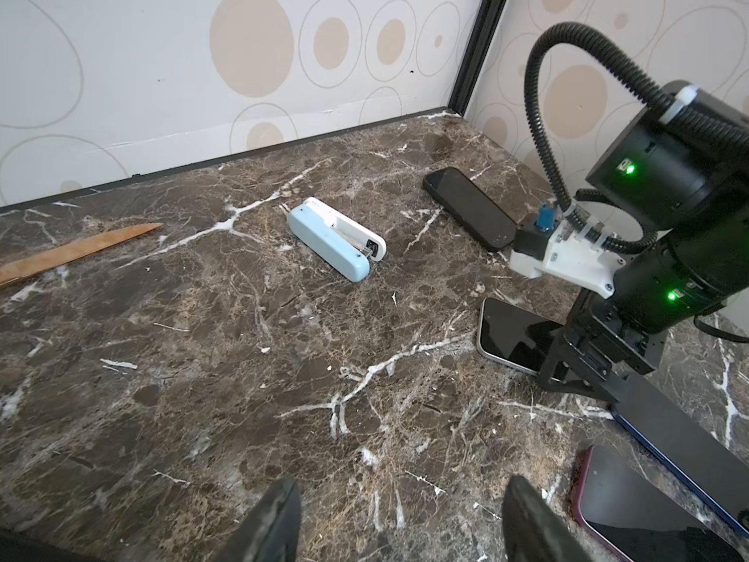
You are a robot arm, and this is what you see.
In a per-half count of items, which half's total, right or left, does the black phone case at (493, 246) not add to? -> left
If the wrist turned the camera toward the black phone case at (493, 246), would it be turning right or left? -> right
